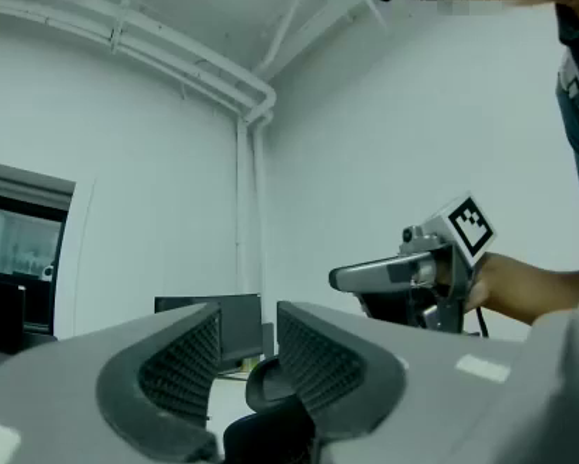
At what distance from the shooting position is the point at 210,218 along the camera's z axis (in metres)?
1.40

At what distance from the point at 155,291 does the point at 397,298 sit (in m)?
1.19

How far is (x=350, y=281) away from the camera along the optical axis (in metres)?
0.21

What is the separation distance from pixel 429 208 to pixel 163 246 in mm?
1502

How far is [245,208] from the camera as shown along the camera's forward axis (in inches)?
61.95

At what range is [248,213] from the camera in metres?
1.60

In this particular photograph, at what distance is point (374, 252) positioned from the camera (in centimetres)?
121.6

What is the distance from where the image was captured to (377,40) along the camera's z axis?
51.96 inches

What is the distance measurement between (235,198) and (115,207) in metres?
0.88

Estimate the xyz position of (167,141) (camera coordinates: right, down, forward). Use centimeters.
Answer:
(-84.0, -62.7, 123.5)

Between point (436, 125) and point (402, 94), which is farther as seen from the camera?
point (402, 94)

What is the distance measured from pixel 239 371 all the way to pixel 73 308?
3.108 ft

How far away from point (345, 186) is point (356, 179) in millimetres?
87

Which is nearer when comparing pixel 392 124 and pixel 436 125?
pixel 436 125

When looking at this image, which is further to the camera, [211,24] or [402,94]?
[211,24]

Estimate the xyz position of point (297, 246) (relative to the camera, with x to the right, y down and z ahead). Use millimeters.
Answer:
(56, 106, 1529)

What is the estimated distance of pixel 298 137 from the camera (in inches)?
65.91

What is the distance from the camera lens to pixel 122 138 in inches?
38.80

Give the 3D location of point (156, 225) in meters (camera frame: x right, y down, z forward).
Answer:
(-0.774, -0.021, 1.095)

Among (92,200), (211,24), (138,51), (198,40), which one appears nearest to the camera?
(92,200)

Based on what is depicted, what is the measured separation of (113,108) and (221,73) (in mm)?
1064

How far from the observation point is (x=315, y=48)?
170.4 cm

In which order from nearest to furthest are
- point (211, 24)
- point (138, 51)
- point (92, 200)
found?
point (92, 200)
point (138, 51)
point (211, 24)
